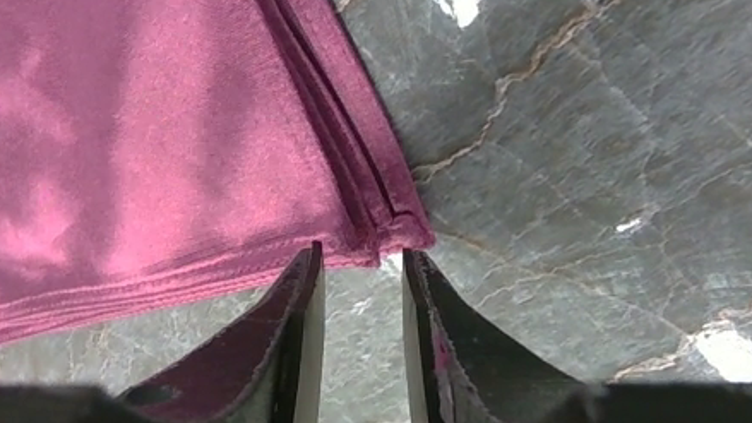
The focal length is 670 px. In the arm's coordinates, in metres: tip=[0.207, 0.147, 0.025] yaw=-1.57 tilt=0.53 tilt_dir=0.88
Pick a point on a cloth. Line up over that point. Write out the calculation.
Cloth: at (103, 105)
Spot straight below the gripper: (382, 238)
Error right in the image: about -0.079 m
Error up in the image: about 0.020 m
Image right, in the arm's axes = (cos(yaw), sin(yaw)) = (cos(-1.57), sin(-1.57)) = (0.001, -1.000)
Image up, in the arm's axes = (-sin(yaw), cos(yaw)) = (1.000, 0.001)
Move = error right * image right + error up * image up = -0.079 * (0.001, -1.000) + 0.020 * (1.000, 0.001) = (0.020, 0.079) m
New position = tip + move = (0.207, 0.147) + (0.020, 0.079) = (0.227, 0.226) m
Length of the move = sqrt(0.020^2 + 0.079^2) = 0.081 m
Lined up to begin with (within 0.02 m)? 0.081 >= 0.02, so no
